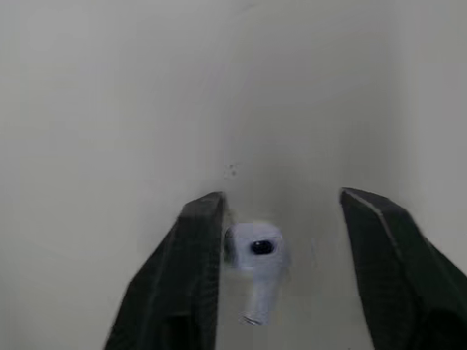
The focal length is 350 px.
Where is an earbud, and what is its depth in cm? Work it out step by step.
Location: (256, 249)
Endpoints: (246, 223), (273, 307)
Apparent size = √((273 - 246)² + (307 - 223)²) = 88 px
True size ≈ 2.5 cm
Depth = focal length × true size / apparent size = 350 × 2.5 / 88 = 9.9 cm
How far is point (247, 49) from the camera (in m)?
0.10
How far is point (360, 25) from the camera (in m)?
0.10
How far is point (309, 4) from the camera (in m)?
0.10
